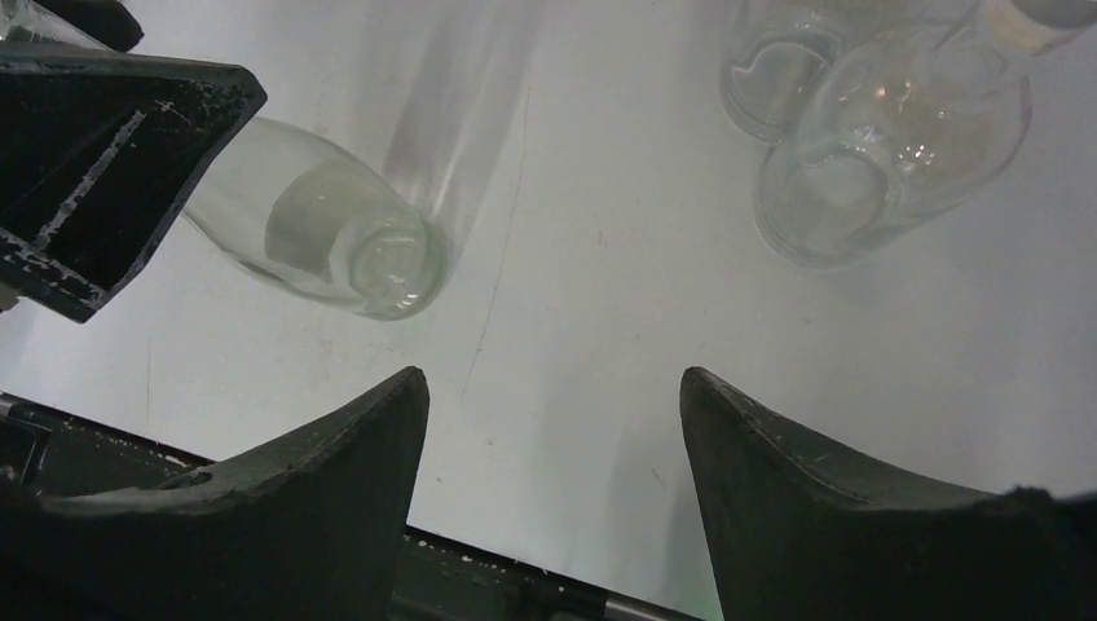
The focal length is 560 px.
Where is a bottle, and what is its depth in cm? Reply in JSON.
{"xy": [908, 135], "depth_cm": 24.5}
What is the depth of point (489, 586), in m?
0.378
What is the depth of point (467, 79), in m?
0.432
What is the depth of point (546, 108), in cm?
42.2
